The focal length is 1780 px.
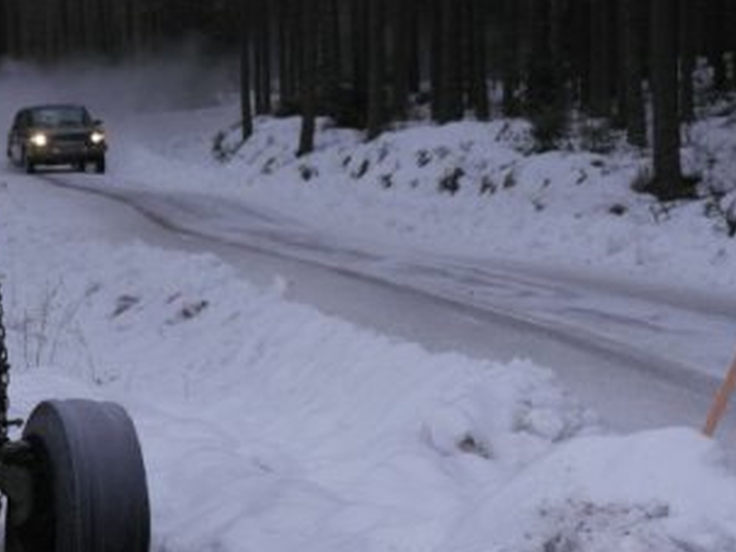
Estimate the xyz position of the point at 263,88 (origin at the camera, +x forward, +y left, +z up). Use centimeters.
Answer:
(6031, 355, 635)

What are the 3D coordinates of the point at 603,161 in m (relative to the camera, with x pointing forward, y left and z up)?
(27.12, -3.58, 1.73)

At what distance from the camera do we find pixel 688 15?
3667 centimetres

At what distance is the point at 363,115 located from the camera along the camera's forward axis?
45.6 meters

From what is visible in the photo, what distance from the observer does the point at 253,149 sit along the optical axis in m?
47.7

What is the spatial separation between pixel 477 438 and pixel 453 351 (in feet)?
9.74

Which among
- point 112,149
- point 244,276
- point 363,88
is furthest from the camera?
point 112,149

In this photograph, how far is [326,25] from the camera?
156 feet

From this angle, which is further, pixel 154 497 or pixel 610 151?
pixel 610 151

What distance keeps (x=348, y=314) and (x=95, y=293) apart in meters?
5.23

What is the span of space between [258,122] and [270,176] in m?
13.5

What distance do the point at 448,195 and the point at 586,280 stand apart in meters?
10.3

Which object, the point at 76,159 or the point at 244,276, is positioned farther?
the point at 76,159

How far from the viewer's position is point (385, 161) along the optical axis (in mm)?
34332

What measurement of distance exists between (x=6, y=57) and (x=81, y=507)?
71648 mm

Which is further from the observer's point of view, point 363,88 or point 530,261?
point 363,88

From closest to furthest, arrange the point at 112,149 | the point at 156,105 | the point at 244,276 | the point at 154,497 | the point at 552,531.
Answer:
the point at 552,531 → the point at 154,497 → the point at 244,276 → the point at 112,149 → the point at 156,105

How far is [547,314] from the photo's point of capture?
16.4m

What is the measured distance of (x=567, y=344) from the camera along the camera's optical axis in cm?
1452

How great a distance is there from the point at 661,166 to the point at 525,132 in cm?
628

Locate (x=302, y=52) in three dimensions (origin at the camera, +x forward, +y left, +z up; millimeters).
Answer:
(48918, 1809, 6151)

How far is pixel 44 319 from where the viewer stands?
17289 millimetres

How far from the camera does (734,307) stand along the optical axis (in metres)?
17.0
